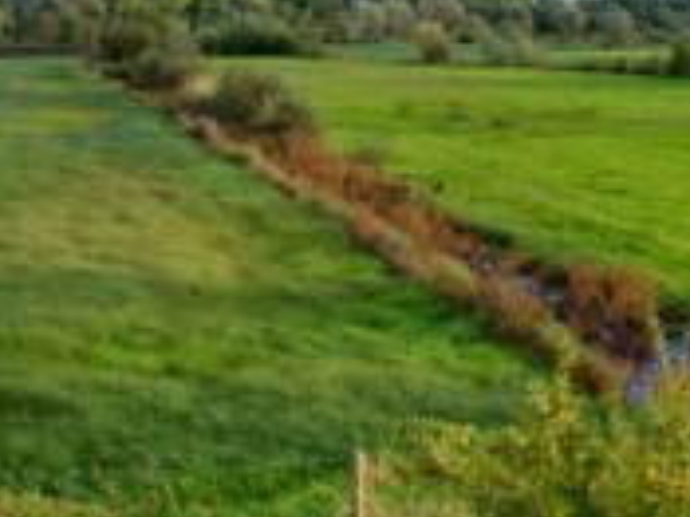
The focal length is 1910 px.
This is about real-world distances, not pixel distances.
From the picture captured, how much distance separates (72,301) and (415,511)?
1492cm

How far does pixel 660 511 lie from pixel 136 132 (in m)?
63.1

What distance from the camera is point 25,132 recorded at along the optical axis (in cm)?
7645

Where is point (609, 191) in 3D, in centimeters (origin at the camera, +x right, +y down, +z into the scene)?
(706, -185, 5305)

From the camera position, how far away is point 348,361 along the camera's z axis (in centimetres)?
2879

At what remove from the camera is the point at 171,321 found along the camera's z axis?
31495 mm

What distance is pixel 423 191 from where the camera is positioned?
2110 inches

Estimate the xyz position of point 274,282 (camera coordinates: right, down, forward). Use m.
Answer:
(-1.40, 0.45, 36.66)

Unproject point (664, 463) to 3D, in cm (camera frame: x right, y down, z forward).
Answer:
(213, 138, 1338)

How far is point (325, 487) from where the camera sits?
71.2ft

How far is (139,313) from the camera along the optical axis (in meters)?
31.9

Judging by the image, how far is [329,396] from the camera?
26.0 meters

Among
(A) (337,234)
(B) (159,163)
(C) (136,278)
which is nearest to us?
(C) (136,278)

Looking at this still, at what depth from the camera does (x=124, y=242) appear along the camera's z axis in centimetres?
4112

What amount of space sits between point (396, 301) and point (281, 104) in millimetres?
44320

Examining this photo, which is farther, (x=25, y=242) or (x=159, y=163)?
(x=159, y=163)

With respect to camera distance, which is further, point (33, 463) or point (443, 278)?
point (443, 278)

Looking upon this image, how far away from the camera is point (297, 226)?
45.0 metres

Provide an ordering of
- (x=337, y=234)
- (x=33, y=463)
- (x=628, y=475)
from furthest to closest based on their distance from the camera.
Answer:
(x=337, y=234), (x=33, y=463), (x=628, y=475)

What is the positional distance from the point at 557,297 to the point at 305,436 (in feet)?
47.1

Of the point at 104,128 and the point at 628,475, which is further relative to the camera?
the point at 104,128

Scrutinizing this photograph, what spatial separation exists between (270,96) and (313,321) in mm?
46856

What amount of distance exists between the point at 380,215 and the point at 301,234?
218 inches
